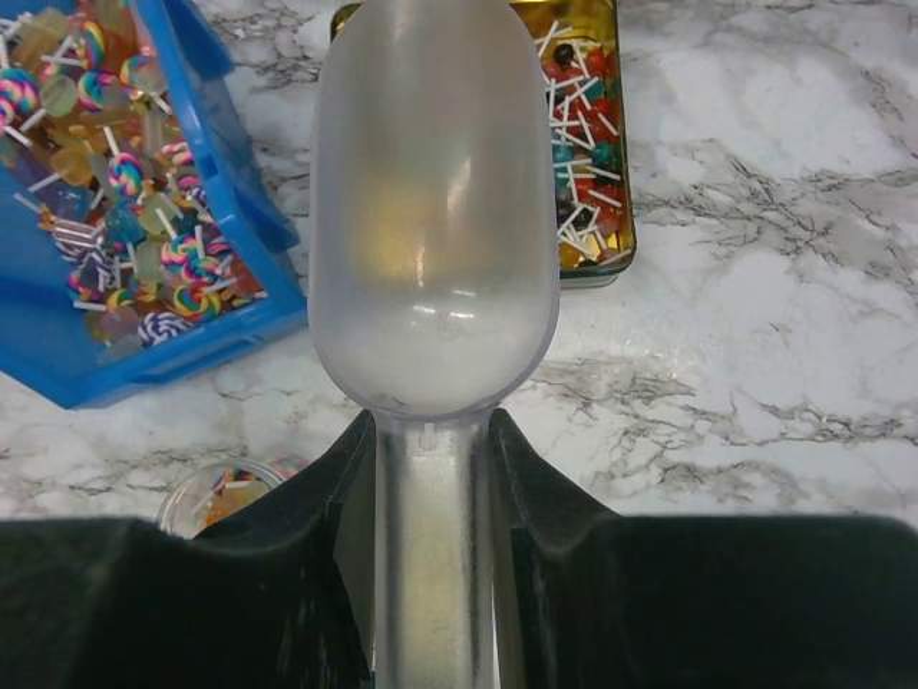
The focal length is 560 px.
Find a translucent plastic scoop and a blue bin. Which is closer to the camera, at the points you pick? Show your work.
Translucent plastic scoop: at (435, 251), depth ≈ 12.4 cm
Blue bin: at (49, 352), depth ≈ 30.7 cm
Depths: 12.4 < 30.7
Answer: translucent plastic scoop
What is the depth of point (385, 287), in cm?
12.5
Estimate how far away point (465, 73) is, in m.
0.130
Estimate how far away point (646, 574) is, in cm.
3.2
